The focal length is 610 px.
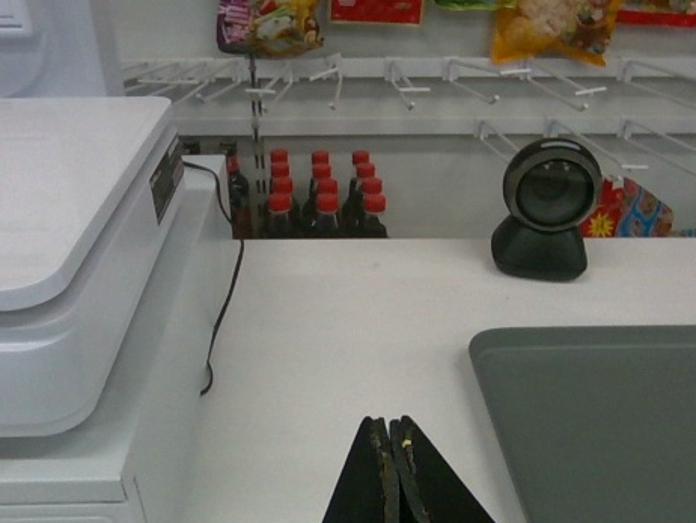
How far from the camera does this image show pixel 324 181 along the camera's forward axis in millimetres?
926

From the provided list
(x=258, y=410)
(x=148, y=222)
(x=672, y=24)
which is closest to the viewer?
(x=148, y=222)

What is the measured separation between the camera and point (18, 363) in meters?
0.231

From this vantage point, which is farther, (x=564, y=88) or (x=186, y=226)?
(x=564, y=88)

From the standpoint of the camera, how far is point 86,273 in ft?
0.870

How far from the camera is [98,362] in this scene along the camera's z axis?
267mm

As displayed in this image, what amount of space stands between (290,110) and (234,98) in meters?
0.095

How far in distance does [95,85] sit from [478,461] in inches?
17.48

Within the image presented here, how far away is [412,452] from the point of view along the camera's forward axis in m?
0.086

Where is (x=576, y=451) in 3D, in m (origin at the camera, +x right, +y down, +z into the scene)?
(0.157, 0.131, 0.414)

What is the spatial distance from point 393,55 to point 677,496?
0.820 meters

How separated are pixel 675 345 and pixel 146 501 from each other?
451 mm

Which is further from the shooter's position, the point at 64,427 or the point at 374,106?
the point at 374,106

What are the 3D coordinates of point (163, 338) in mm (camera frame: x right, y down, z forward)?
(-104, 43, 338)

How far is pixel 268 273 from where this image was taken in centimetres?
62.7

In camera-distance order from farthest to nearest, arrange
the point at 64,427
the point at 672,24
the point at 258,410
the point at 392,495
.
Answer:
the point at 672,24
the point at 258,410
the point at 64,427
the point at 392,495

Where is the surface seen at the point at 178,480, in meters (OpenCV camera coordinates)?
(-0.102, 0.131, 0.355)

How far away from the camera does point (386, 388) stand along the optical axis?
1.555 feet

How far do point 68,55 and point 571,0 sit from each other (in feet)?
2.486

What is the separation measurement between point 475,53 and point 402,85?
12.7cm

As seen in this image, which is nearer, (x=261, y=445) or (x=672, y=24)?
(x=261, y=445)

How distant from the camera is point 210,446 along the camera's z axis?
410 millimetres

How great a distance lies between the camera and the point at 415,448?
8.7 centimetres
